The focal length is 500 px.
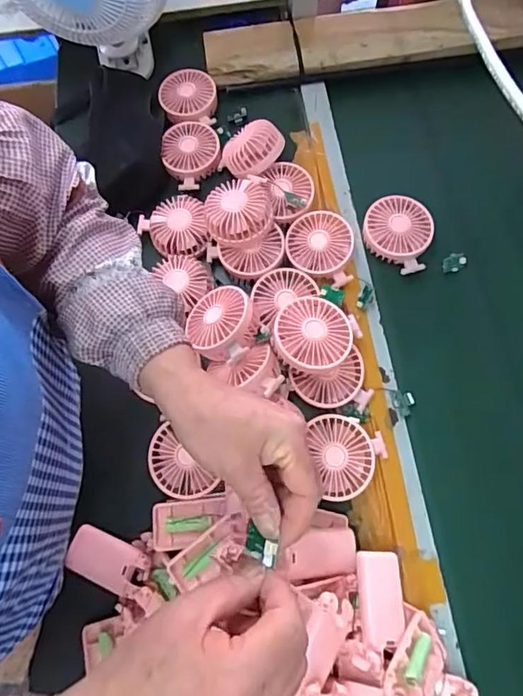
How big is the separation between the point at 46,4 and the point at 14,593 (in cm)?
63.3

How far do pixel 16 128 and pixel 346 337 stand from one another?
0.40m

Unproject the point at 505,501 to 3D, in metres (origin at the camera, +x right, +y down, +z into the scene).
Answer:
(0.335, 0.200, 0.752)

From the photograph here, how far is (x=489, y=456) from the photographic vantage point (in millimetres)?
762

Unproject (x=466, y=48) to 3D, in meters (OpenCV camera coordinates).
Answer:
(0.332, -0.484, 0.738)

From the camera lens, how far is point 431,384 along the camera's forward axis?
77.3cm

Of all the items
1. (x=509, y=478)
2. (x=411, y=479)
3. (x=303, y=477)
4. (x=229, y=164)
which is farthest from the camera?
(x=509, y=478)

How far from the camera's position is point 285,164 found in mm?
680

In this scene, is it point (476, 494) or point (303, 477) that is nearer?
point (303, 477)

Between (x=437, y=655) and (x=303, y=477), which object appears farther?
(x=437, y=655)

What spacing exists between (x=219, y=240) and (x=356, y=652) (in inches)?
18.05

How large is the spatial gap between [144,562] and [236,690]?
1.127 feet

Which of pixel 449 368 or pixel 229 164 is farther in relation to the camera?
pixel 449 368

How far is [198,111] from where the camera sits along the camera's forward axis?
2.326 feet

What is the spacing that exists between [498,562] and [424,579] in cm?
22.0

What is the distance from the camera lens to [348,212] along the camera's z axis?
27.70 inches

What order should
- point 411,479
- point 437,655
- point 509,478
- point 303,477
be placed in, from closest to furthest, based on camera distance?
point 303,477
point 437,655
point 411,479
point 509,478

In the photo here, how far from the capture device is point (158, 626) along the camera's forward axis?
0.960 ft

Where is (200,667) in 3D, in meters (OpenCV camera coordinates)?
(-0.030, 0.147, 0.270)

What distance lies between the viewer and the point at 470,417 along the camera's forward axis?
2.514 ft

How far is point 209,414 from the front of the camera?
31.7 centimetres

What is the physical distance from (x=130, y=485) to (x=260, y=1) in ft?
2.67

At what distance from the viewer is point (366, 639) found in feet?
1.80
